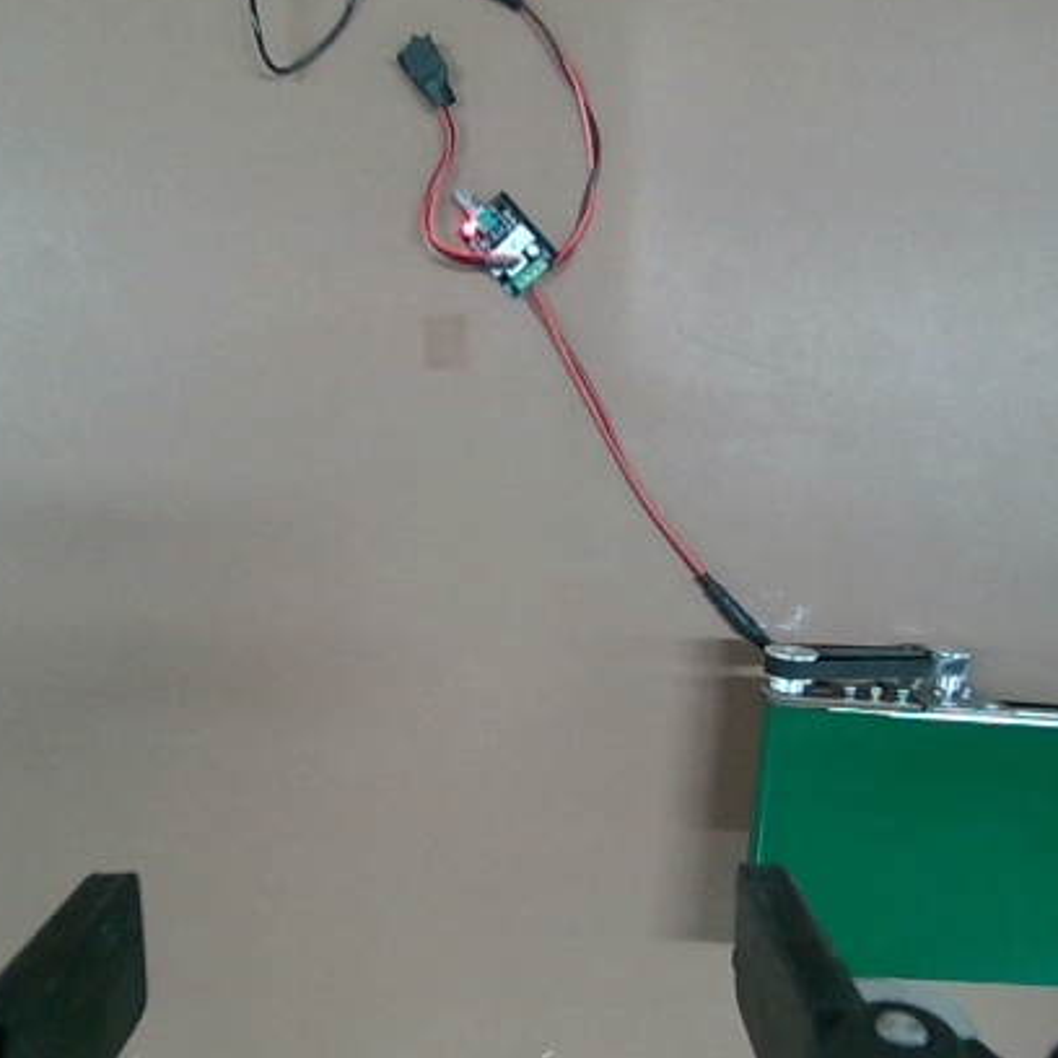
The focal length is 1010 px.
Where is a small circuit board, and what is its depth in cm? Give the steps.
Pixel: (496, 229)
Edges: (462, 193), (538, 278)
Size in pixels = sqrt((538 - 462)^2 + (278 - 193)^2) = 114 px
Physical size ≈ 6.4 cm
Distance = focal length * physical size / size in pixels = 1010 * 6.4 / 114 = 56.7 cm
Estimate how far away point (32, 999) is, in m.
0.12
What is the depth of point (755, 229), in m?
0.57
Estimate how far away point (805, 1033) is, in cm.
11.4
